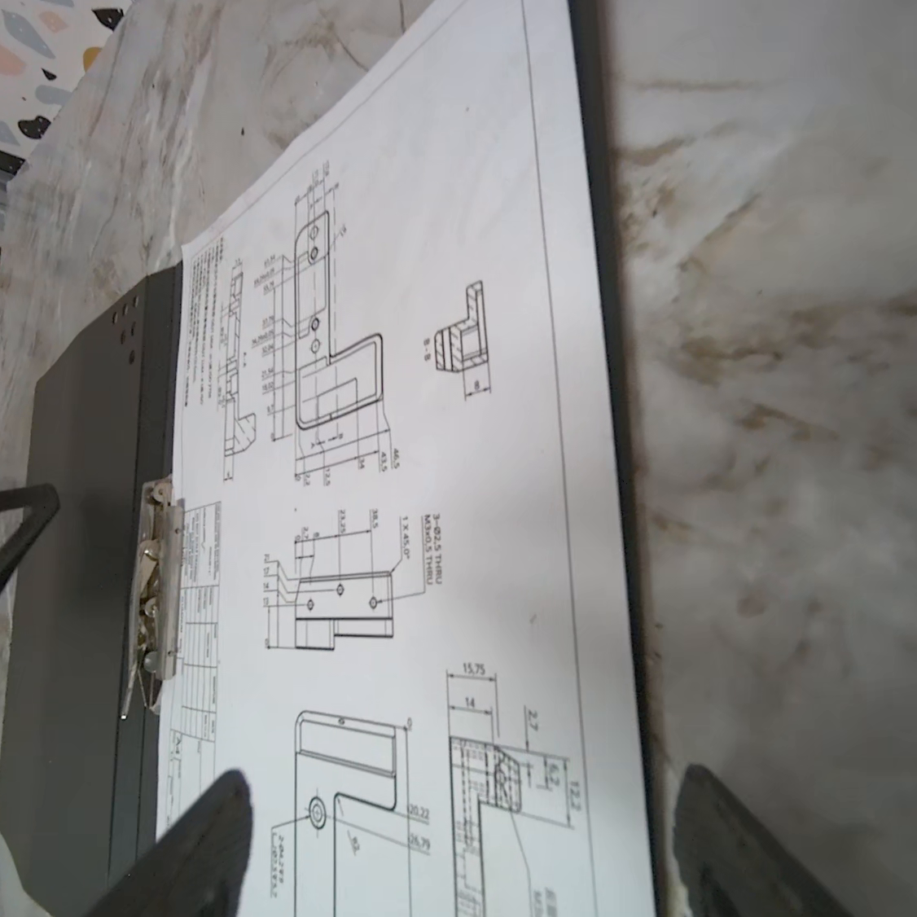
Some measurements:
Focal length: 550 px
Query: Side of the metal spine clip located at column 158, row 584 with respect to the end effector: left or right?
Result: Left
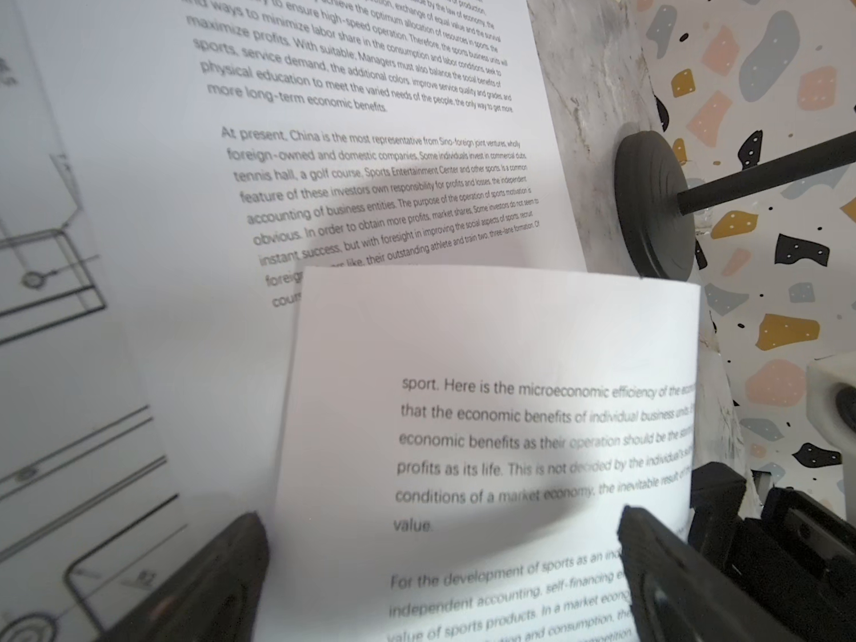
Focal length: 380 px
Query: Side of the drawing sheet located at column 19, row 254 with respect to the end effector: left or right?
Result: Left
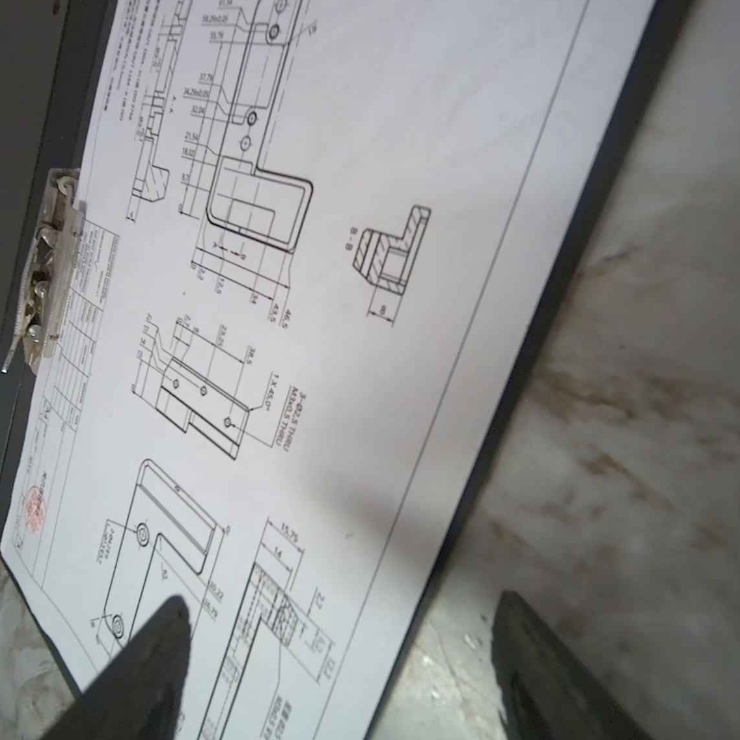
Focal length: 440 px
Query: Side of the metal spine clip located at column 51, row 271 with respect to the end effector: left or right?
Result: Left
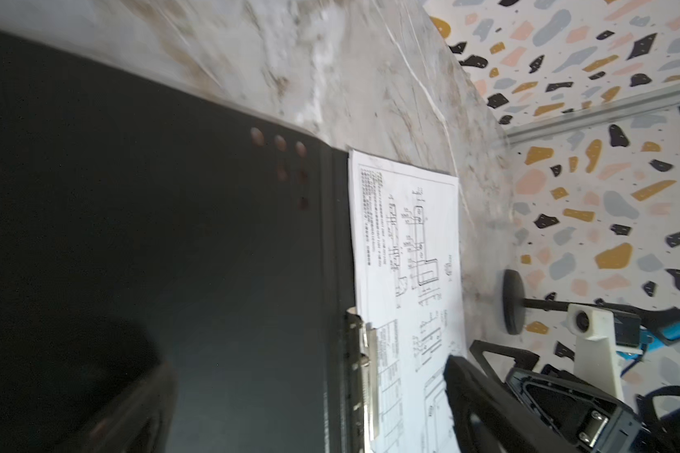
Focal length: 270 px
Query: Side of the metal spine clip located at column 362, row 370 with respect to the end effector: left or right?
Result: Right
